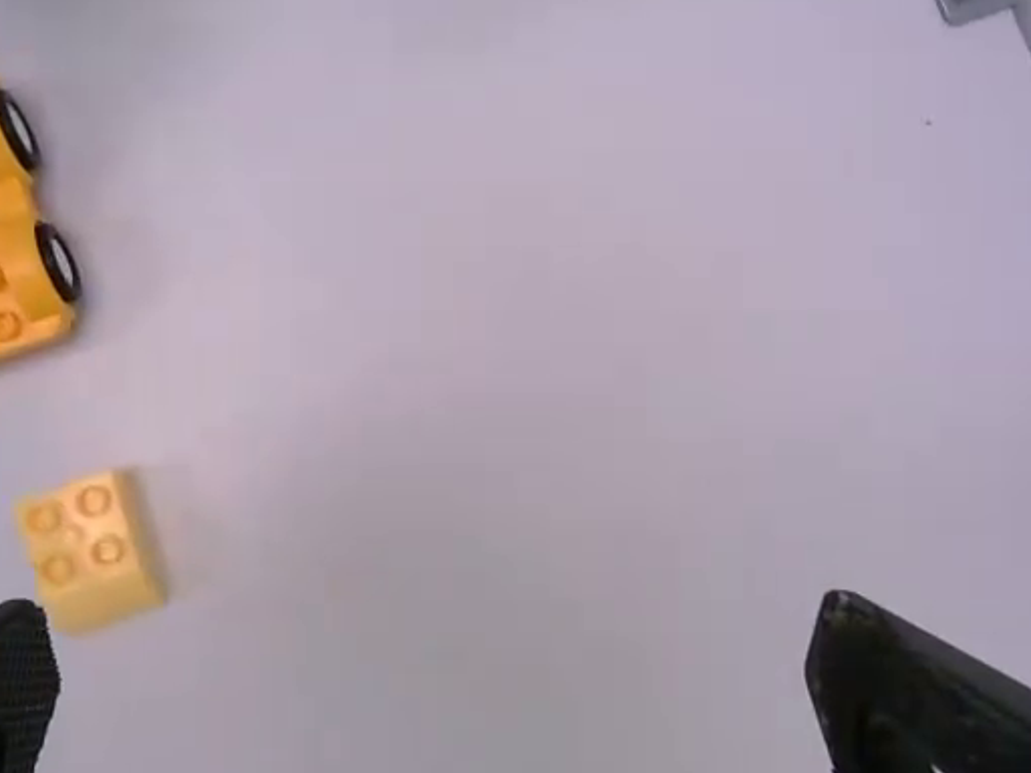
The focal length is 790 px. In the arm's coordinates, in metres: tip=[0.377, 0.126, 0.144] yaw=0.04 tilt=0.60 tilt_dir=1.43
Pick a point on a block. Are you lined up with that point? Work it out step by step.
Block: pixel (91, 552)
Spot straight below the gripper: (365, 524)
Gap right in the image ≈ -0.085 m
Gap up in the image ≈ -0.006 m
Image right, in the arm's axes = (cos(yaw), sin(yaw)) = (cos(0.04), sin(0.04)) = (0.999, 0.040)
Image up, in the arm's axes = (-sin(yaw), cos(yaw)) = (-0.040, 0.999)
Move = gap right × image right + gap up × image up = -0.085 × (0.999, 0.040) + (-0.006) × (-0.040, 0.999) = (-0.085, -0.009) m
New position = tip + move = (0.377, 0.126) + (-0.085, -0.009) = (0.292, 0.117) m
Length of the move = √((-0.085)² + (-0.009)²) = 0.085 m
Lined up (within 0.02 m)? 0.085 ≥ 0.02, so no
